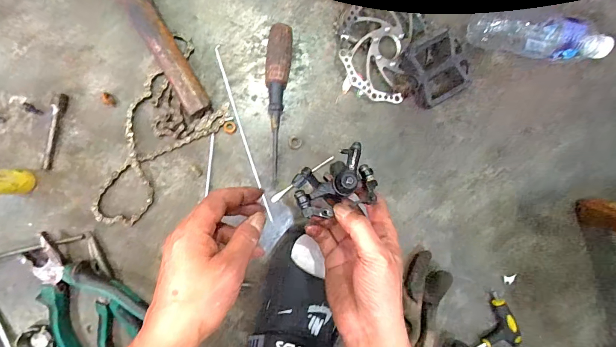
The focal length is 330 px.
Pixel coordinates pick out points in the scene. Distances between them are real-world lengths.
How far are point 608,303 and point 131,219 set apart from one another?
74.2 centimetres

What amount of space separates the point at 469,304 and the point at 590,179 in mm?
281

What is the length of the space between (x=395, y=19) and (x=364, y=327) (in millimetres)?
402

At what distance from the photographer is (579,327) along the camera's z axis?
54.3cm

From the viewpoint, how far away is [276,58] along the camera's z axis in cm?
42.1

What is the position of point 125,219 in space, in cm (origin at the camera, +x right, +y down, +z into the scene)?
(-23.4, 6.0, 42.0)

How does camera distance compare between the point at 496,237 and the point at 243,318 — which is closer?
the point at 243,318

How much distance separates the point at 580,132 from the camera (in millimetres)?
515

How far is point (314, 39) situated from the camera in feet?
1.507

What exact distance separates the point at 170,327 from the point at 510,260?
0.505 metres

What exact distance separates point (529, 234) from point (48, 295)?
0.668m

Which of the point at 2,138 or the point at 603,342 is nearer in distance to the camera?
the point at 2,138

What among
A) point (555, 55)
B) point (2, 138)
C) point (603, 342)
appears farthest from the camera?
point (603, 342)

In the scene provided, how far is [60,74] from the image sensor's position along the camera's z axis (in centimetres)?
40.7

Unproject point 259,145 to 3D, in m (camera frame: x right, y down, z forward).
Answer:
(-0.067, -0.039, 0.450)

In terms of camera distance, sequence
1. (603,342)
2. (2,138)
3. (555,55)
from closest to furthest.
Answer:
(2,138) < (555,55) < (603,342)

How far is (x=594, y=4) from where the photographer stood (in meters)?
0.515

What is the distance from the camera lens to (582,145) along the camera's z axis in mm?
517

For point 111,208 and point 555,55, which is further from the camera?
point 555,55

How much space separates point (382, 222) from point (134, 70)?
0.364 m

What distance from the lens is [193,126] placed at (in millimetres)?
429

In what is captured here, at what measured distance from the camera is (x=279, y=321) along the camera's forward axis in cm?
38.3

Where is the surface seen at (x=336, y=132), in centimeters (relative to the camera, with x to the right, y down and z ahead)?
(4.0, -5.9, 46.8)
